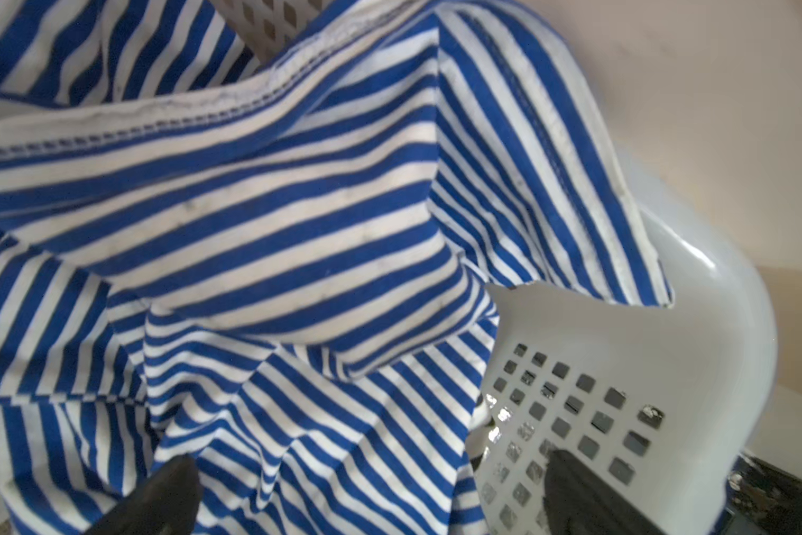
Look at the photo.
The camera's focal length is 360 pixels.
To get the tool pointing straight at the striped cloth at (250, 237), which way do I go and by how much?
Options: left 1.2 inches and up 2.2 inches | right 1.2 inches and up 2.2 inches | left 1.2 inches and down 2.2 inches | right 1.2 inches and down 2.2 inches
left 1.2 inches and up 2.2 inches

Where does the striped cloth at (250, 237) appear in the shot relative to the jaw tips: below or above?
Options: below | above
above

